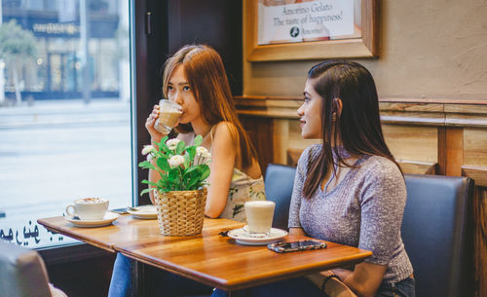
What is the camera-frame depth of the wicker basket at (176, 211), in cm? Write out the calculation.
Edges: (153, 196), (206, 196)
Actual span across the line of sight ~ 14.4 cm
Span in pixels = 206 - 153 = 53 px
Focal length ~ 1000 px
Depth = focal length * actual span / span in pixels = 1000 * 14.4 / 53 = 271.7 cm
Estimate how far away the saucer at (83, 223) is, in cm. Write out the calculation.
Edges: (67, 221), (120, 215)
Actual span across the line of sight ~ 15.1 cm
Span in pixels = sqrt((120 - 67)**2 + (221 - 215)**2) = 53 px
Depth = focal length * actual span / span in pixels = 1000 * 15.1 / 53 = 284.9 cm
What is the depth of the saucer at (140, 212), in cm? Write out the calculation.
Edges: (129, 214), (157, 211)
Actual span across the line of sight ~ 8.3 cm
Span in pixels = sqrt((157 - 129)**2 + (214 - 211)**2) = 28 px
Depth = focal length * actual span / span in pixels = 1000 * 8.3 / 28 = 296.4 cm
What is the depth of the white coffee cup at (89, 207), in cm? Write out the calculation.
Edges: (65, 208), (108, 208)
Actual span across the line of sight ~ 12.3 cm
Span in pixels = 108 - 65 = 43 px
Depth = focal length * actual span / span in pixels = 1000 * 12.3 / 43 = 286.0 cm
